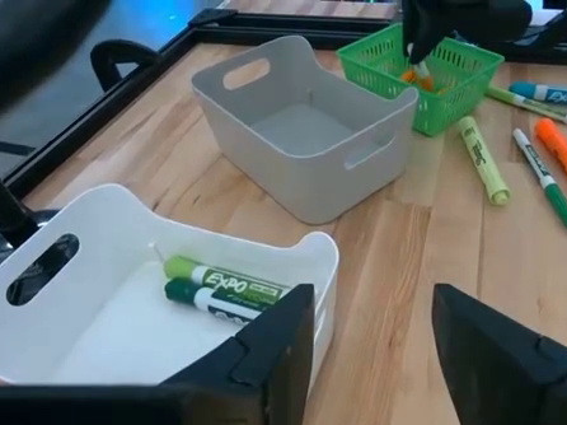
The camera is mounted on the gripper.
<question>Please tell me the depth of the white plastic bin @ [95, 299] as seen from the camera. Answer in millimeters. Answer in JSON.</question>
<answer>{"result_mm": 308}</answer>
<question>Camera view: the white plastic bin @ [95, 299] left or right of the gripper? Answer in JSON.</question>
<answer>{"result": "left"}</answer>
